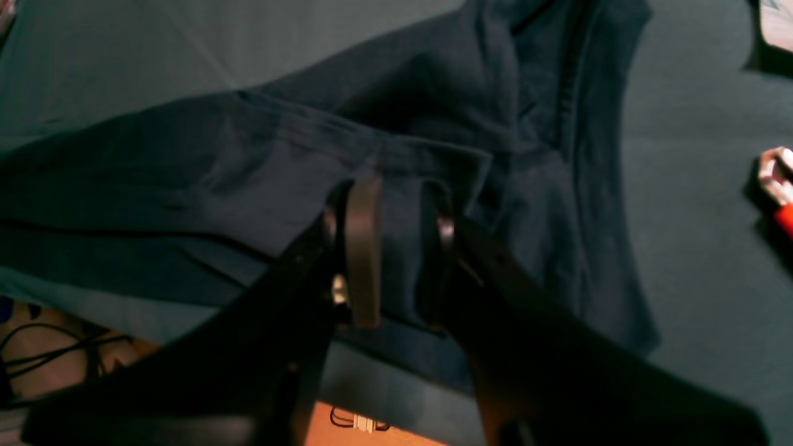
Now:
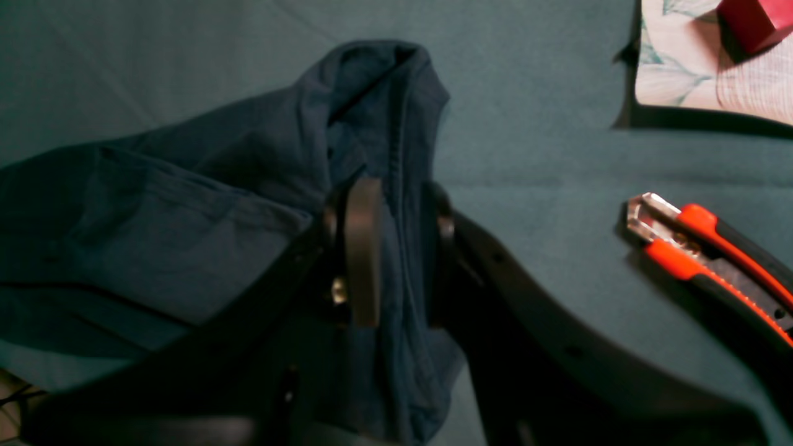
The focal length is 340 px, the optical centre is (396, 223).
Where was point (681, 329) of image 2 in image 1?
out of view
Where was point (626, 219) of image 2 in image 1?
[758, 178]
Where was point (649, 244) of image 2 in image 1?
[781, 208]
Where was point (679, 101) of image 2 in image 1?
out of view
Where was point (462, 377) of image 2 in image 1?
hidden
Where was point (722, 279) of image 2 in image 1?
out of view
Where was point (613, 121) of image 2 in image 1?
[744, 61]
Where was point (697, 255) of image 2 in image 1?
out of view
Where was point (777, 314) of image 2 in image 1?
out of view
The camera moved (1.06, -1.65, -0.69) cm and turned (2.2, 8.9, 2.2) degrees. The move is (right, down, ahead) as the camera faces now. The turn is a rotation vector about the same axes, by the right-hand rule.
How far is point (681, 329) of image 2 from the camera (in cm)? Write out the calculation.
Same point in image 1: out of view, so can't triangulate
Depth by eye ≈ 16.1 cm
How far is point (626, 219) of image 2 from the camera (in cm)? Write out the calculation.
Same point in image 1: (758, 178)
Lens distortion: small
With the camera's turn undone = (758, 178) rotated by (-2.2, -8.9, -2.2) degrees = (658, 185)
Shift in y = 185 − 219 = -34 px
Pixels from centre = 185 − 223 = -38 px
Depth = (focal length × move down − pixels from centre × move ahead) ÷ shift = (340 × (-1.65) − (-38) × (-0.69)) ÷ (-34) = (-561 − 26.22) ÷ (-34) = -587.22 ÷ (-34) = 17.3 cm
